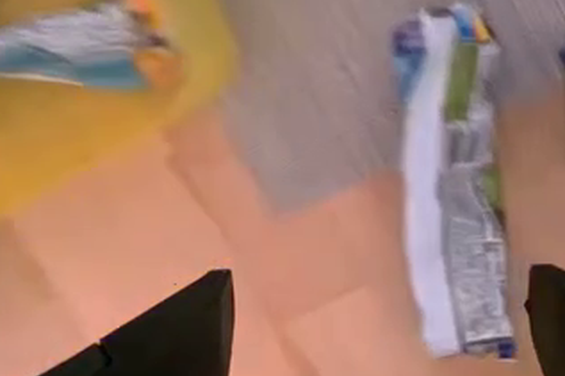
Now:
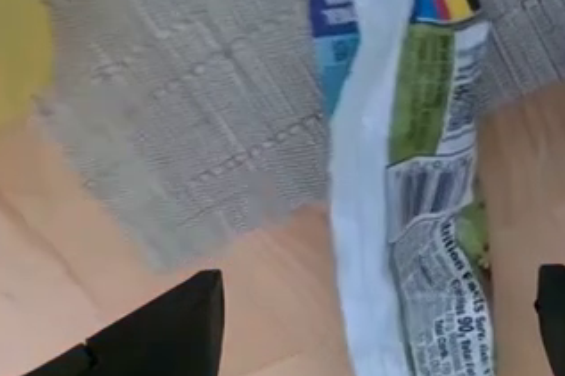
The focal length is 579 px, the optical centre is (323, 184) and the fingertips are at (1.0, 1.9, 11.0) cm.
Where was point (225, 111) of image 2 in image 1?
[335, 104]
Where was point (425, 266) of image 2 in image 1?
[460, 200]
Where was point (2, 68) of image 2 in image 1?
[199, 75]
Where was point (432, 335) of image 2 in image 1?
[463, 254]
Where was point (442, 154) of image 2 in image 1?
[472, 119]
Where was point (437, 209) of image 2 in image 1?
[469, 160]
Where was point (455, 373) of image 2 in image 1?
[478, 281]
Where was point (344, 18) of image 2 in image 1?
[416, 44]
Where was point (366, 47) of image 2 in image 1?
[428, 60]
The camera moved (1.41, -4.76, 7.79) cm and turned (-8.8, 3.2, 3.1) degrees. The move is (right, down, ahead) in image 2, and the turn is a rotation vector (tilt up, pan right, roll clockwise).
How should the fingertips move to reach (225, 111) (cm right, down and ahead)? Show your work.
Match in image 1: (335, 104)
Lens distortion: small
With the camera's turn undone = (335, 104) rotated by (8.8, -3.2, -3.1) degrees = (295, 11)
Disparity in y = 11 − 111 = -100 px
Pixels from centre = 11 − 184 = -173 px
Depth = (focal length × move down − pixels from centre × move ahead) / disparity = (579 × (-4.76) − (-173) × 7.79) / (-100) = (-2756.04 − (-1347.67)) / (-100) = -1408.37 / (-100) = 14.1 cm
Right of the camera = (x − centre x) × depth / focal length = (225 − 323) × 14.1 / 579 = -2.4 cm
Down from the camera = (y − centre y) × depth / focal length = (111 − 184) × 14.1 / 579 = -1.8 cm
From the fingertips = (right, down, depth) − fingertips = (-2.4, -1.8, 14.1) − (1.0, 1.9, 11.0) = (-3.4, -3.7, 3.1) cm
Between the fingers? no
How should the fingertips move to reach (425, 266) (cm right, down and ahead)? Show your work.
Match in image 1: (460, 200)
Lens distortion: small
With the camera's turn undone = (460, 200) rotated by (8.8, -3.2, -3.1) degrees = (425, 104)
Disparity in y = 104 − 266 = -162 px
Pixels from centre = 104 − 184 = -80 px
Depth = (focal length × move down − pixels from centre × move ahead) / disparity = (579 × (-4.76) − (-80) × 7.79) / (-162) = (-2756.04 − (-623.2)) / (-162) = -2132.84 / (-162) = 13.2 cm
Right of the camera = (x − centre x) × depth / focal length = (425 − 323) × 13.2 / 579 = 2.3 cm
Down from the camera = (y − centre y) × depth / focal length = (266 − 184) × 13.2 / 579 = 1.9 cm
From the fingertips = (right, down, depth) − fingertips = (2.3, 1.9, 13.2) − (1.0, 1.9, 11.0) = (1.3, 0.0, 2.2) cm
Between the fingers? no
